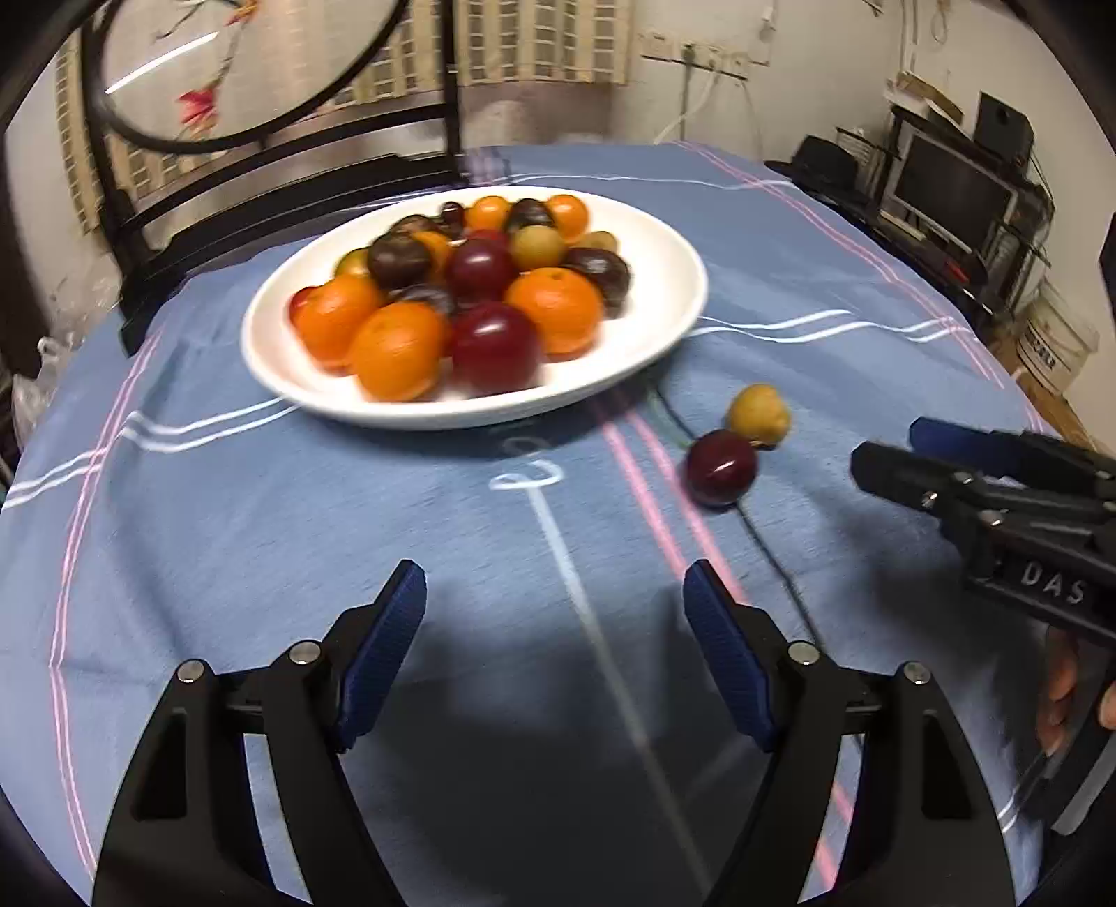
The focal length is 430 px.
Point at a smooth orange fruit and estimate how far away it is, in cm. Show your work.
Position in the image: (559, 301)
Edges: (533, 270), (590, 345)
Apparent size = √((590 − 533)² + (345 − 270)²) = 94 px
True size ≈ 4.1 cm
Distance from the camera = focal length × true size ÷ apparent size = 430 × 4.1 ÷ 94 = 18.8 cm
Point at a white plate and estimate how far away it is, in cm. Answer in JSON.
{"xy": [668, 291], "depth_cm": 21.1}
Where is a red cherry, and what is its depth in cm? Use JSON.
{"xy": [722, 464], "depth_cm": 14.0}
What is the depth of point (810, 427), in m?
0.179
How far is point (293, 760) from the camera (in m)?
0.044
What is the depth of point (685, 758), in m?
0.099
